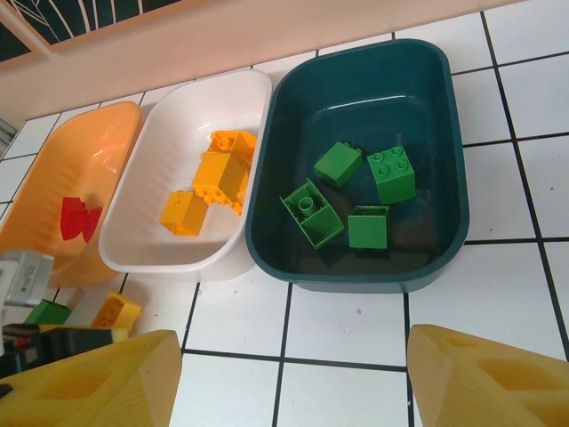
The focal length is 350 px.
**If I tell the robot to shift its gripper rightward in the camera frame, will that help it reach the green brick near <392, 169>?
[1] no
[2] yes**
2

**To find the green brick near <392, 169> in a copy of this photo flipped top-to-bottom, should you look on the right or left?
[1] right
[2] left**
1

